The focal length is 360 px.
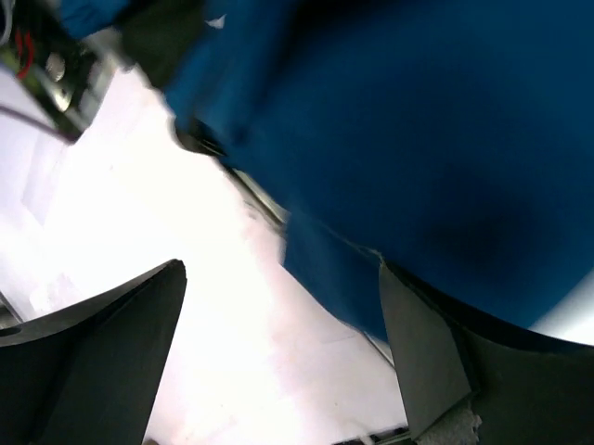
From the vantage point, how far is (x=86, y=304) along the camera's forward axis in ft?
0.31

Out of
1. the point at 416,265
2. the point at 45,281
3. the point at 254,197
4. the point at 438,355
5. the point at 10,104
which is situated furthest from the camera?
the point at 45,281

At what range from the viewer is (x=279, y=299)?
311 millimetres

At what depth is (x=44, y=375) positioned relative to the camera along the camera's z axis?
6.6cm

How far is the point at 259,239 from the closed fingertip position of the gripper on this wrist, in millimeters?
149

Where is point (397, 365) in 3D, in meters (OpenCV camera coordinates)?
(0.034, 0.047, 0.123)

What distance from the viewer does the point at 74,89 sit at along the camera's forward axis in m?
0.32

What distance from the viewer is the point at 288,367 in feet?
1.11

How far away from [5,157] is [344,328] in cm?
42.5

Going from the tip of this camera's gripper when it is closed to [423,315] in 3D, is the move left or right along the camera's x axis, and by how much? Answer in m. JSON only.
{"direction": "right", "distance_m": 0.041}

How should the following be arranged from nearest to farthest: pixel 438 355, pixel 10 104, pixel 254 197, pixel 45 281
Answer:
pixel 438 355
pixel 254 197
pixel 10 104
pixel 45 281

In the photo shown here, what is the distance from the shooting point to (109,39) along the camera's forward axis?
0.28 metres

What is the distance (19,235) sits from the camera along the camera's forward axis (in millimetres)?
471

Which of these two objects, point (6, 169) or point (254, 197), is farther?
point (6, 169)

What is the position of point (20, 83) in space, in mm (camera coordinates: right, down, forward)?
(-270, -141, 351)

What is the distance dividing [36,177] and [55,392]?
16.62 inches

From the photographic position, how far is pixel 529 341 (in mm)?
69

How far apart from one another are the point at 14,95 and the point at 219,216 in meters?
0.26

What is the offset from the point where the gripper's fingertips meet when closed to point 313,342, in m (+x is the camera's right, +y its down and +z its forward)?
(0.020, 0.082, 0.164)

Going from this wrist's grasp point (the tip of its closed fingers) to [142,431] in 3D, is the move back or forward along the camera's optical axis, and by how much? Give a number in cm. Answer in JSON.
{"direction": "back", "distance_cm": 4.0}

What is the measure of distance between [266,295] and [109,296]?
0.721ft

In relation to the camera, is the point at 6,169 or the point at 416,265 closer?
the point at 416,265

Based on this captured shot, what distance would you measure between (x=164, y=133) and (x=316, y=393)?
0.27m

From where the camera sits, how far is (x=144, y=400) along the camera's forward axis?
11.0 cm

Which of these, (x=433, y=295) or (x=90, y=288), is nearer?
(x=433, y=295)

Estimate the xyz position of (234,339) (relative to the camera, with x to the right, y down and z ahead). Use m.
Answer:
(-0.062, 0.110, 0.358)

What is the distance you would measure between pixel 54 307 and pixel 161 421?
0.721ft
